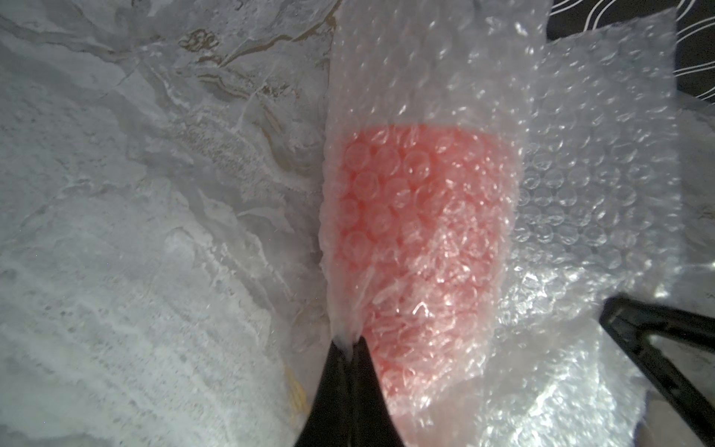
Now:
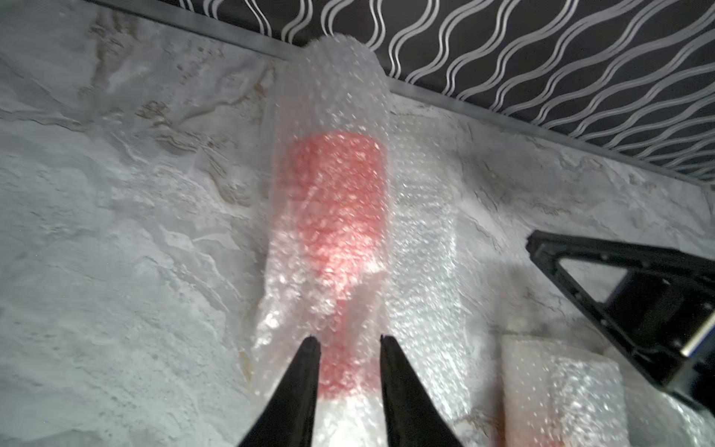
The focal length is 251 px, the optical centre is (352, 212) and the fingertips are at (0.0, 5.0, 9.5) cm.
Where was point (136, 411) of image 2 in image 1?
[157, 423]
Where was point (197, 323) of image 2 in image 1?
[236, 322]
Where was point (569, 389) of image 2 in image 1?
out of view
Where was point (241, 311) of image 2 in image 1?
[290, 315]
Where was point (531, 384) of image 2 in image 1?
out of view
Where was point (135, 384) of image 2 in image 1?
[157, 389]
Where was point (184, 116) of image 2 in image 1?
[237, 52]
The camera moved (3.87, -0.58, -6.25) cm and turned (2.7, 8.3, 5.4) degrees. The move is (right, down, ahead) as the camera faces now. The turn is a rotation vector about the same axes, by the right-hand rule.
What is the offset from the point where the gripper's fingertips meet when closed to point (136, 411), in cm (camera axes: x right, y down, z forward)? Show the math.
Same point in image 1: (157, 423)
Lens distortion: small
Without the rotation = (157, 423) rotated by (-2.7, -8.3, -5.4) degrees = (106, 498)
Disparity in y = 498 - 411 = 87 px
Pixels from centre = 498 - 212 = 286 px
Depth = (focal length × move down - pixels from centre × move ahead) / disparity = (251 × (-0.58) - 286 × (-6.25)) / 87 = (-145.58 - (-1787.5)) / 87 = 1641.92 / 87 = 18.9 cm
Right of the camera ≈ -16.3 cm
Down from the camera ≈ 14.1 cm
Offset = (right, down, depth) - fingertips = (-16.3, 14.1, 18.9) - (0.0, 5.0, 9.5) = (-16.3, 9.1, 9.4) cm
Between the fingers? no
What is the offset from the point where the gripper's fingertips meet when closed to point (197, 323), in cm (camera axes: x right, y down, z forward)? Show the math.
Same point in image 1: (236, 322)
Lens distortion: small
Without the rotation = (236, 322) rotated by (-2.7, -8.3, -5.4) degrees = (198, 360)
Disparity in y = 360 - 323 = 37 px
Pixels from centre = 360 - 212 = 148 px
Depth = (focal length × move down - pixels from centre × move ahead) / disparity = (251 × (-0.58) - 148 × (-6.25)) / 37 = (-145.58 - (-925)) / 37 = 779.42 / 37 = 21.1 cm
Right of the camera ≈ -13.1 cm
Down from the camera ≈ 8.7 cm
Offset = (right, down, depth) - fingertips = (-13.1, 8.7, 21.1) - (0.0, 5.0, 9.5) = (-13.1, 3.7, 11.6) cm
Between the fingers? no
